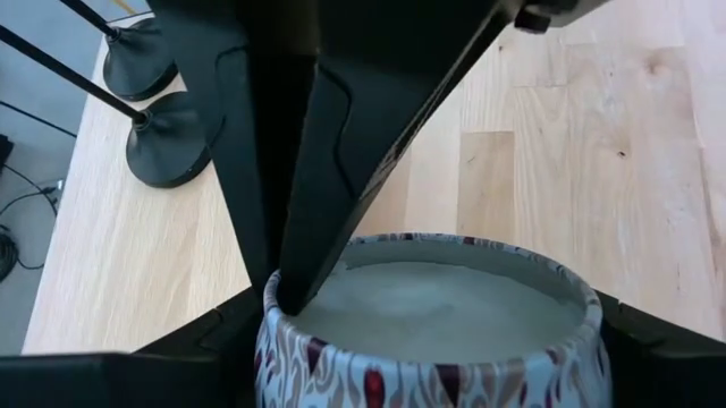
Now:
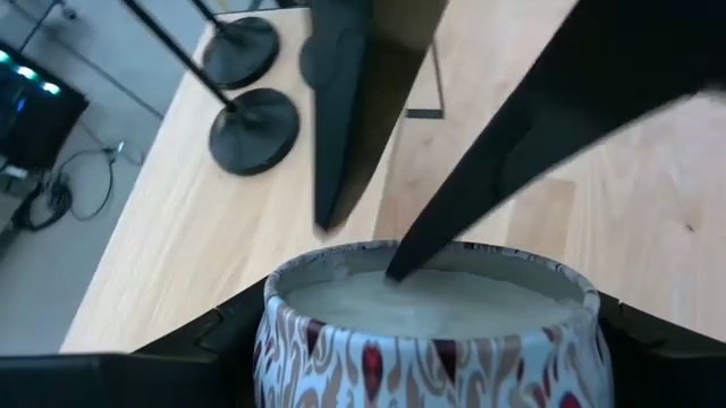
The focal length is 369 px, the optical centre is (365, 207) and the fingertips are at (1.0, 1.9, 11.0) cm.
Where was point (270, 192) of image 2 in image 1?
[201, 199]
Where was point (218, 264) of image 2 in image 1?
[161, 284]
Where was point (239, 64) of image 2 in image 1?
[143, 70]
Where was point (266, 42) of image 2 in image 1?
[163, 43]
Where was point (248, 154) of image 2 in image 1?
[170, 164]
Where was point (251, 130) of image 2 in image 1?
[165, 139]
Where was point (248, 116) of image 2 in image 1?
[158, 123]
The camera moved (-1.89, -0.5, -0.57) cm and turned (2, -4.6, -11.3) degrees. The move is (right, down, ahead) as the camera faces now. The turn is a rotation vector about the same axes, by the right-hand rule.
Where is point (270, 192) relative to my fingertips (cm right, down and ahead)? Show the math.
Same point in image 1: (201, 199)
Lens distortion: small
Corrected for the turn = (201, 199) rotated by (-2, 4.6, 11.3) degrees = (239, 184)
Disparity in x = 239 - 270 = -31 px
Pixels from centre = 239 - 365 = -126 px
Depth = (focal length * move right - pixels from centre * move ahead) / disparity = (369 * (-1.89) - (-126) * (-0.57)) / (-31) = (-697.41 - 71.82) / (-31) = -769.23 / (-31) = 24.8 cm
Right of the camera = (x - centre x) * depth / focal length = (270 - 365) * 24.8 / 369 = -6.4 cm
Down from the camera = (y - centre y) * depth / focal length = (192 - 207) * 24.8 / 369 = -1.0 cm
Offset = (right, down, depth) - fingertips = (-6.4, -1.0, 24.8) - (1.0, 1.9, 11.0) = (-7.4, -2.9, 13.8) cm
Between the fingers? no
